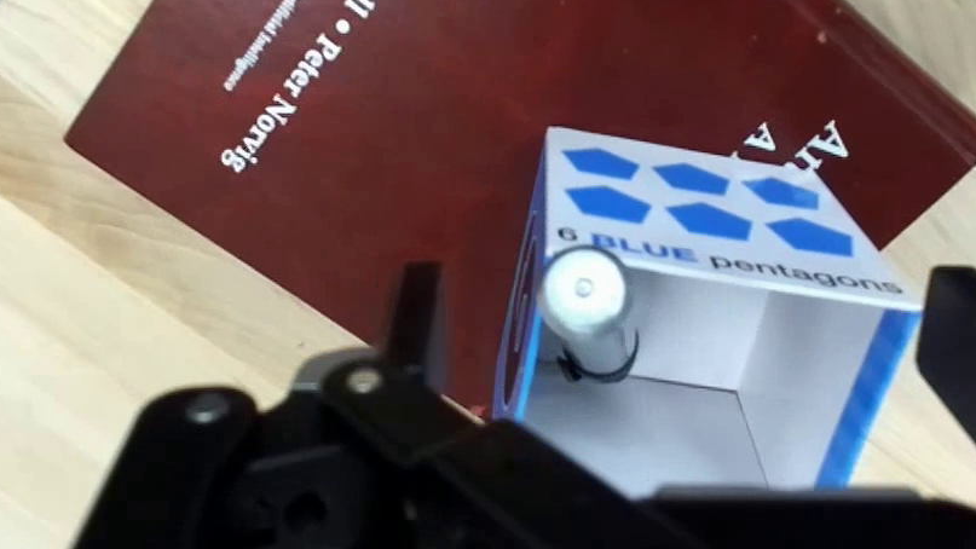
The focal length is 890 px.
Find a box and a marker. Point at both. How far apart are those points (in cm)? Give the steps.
Box: at (708, 219), depth ≈ 23.9 cm
Marker: at (587, 310), depth ≈ 18.4 cm
Difference in the image plane ≈ 4.1 cm
Depth difference = 23.9 - 18.4 = 5.5 cm
Total distance = √(difference in the image plane² + depth difference²) = √(4.1² + 5.5²) = 6.9 cm
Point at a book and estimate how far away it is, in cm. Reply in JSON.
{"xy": [467, 30], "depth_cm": 27.9}
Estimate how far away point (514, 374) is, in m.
0.247
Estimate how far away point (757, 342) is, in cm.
31.3
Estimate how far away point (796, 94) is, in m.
0.284
